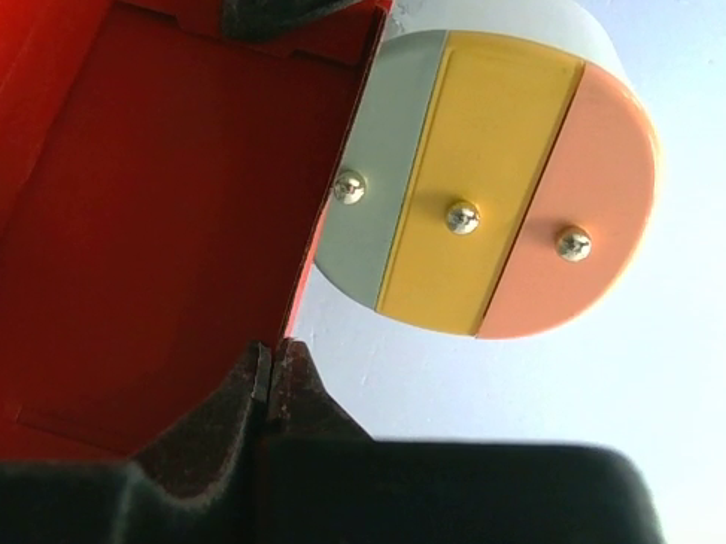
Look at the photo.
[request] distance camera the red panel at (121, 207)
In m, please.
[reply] 0.16
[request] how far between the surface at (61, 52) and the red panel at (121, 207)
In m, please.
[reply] 0.04
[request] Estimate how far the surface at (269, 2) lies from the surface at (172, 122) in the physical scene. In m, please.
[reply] 0.04
